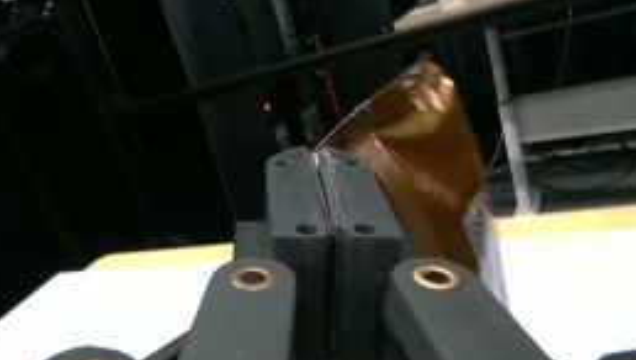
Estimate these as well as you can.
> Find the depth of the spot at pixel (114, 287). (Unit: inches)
approx. 24.4 in
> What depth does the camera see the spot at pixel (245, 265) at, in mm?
approx. 75 mm
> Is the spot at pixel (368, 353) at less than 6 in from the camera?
yes
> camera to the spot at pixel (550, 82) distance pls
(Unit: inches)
approx. 74.1 in
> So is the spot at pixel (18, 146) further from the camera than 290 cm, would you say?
no
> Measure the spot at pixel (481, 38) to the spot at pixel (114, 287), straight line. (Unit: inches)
approx. 65.5 in
